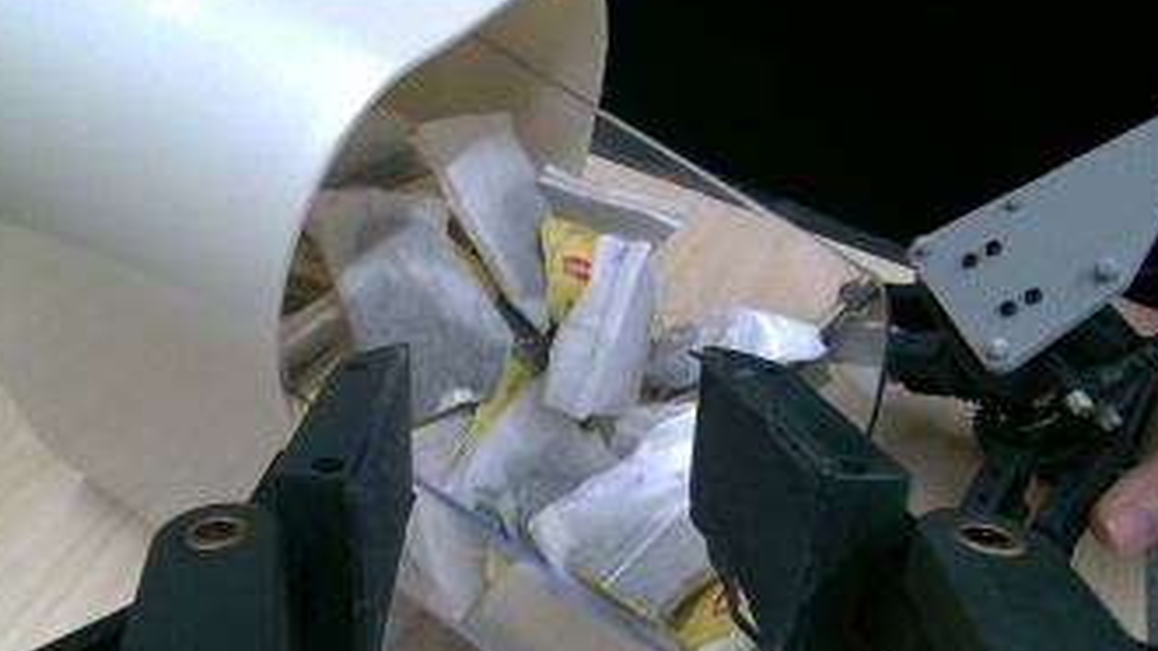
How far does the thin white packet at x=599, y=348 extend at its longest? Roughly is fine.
Roughly 4 cm at its longest.

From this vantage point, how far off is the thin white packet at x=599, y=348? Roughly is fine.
It's 17 cm away.

